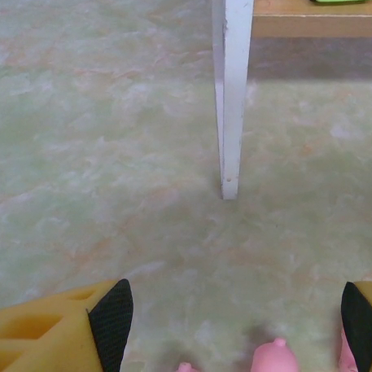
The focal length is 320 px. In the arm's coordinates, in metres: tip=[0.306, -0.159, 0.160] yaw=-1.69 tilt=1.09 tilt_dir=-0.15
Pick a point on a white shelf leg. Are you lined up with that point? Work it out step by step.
White shelf leg: at (230, 95)
Going straight down, the gripper lands at: (221, 337)
Offset right in the picture ≈ -0.003 m
Offset up in the picture ≈ 0.102 m
Picture right, in the arm's axes = (cos(yaw), sin(yaw)) = (cos(-1.69), sin(-1.69)) = (-0.119, -0.993)
Picture up, in the arm's axes = (-sin(yaw), cos(yaw)) = (0.993, -0.119)
Move = offset right · picture right + offset up · picture up = -0.003 · (-0.119, -0.993) + 0.102 · (0.993, -0.119) = (0.102, -0.009) m
Target = tip + move = (0.306, -0.159) + (0.102, -0.009) = (0.408, -0.168) m
Length of the move = √(0.102² + (-0.009)²) = 0.102 m
Lined up (within 0.02 m)? 0.102 ≥ 0.02, so no
